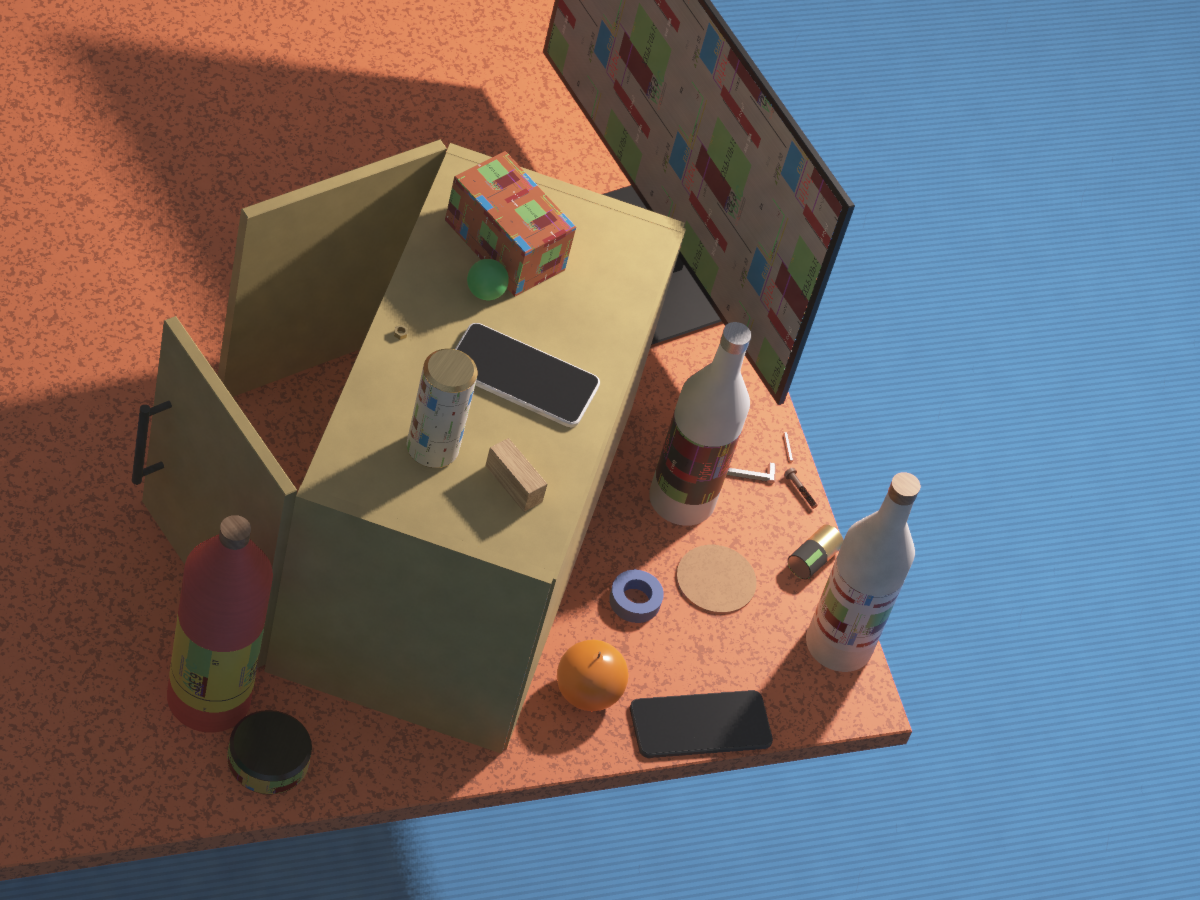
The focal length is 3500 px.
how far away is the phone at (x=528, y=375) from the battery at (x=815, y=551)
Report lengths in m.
~0.47 metres.
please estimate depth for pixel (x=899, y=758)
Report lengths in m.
~4.63 metres.
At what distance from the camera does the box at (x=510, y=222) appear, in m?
~3.59 metres.
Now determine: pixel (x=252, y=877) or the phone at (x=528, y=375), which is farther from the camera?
Pixel (x=252, y=877).
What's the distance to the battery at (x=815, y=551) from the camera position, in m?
~3.87 metres.
